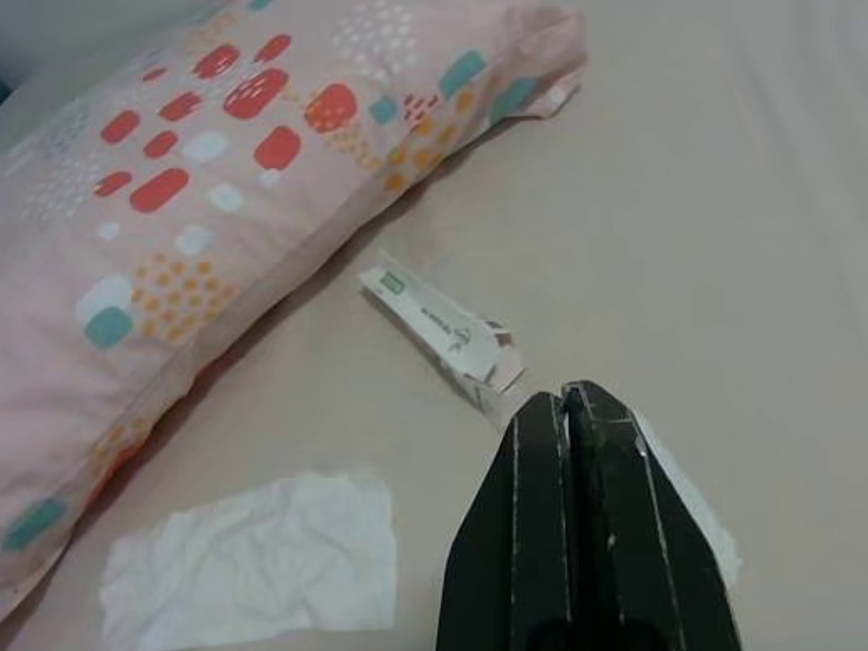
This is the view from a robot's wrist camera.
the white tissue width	9.1 cm.
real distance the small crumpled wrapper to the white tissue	18.5 cm.
